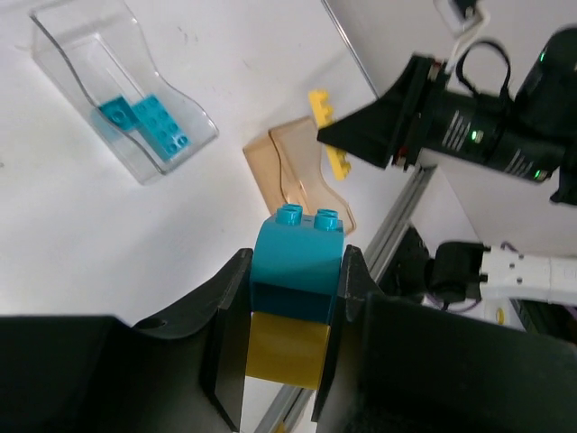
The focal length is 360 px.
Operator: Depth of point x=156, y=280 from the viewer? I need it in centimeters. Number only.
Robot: 36.3
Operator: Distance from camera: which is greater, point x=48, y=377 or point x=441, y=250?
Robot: point x=441, y=250
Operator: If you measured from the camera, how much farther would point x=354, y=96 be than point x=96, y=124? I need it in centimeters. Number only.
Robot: 27.7
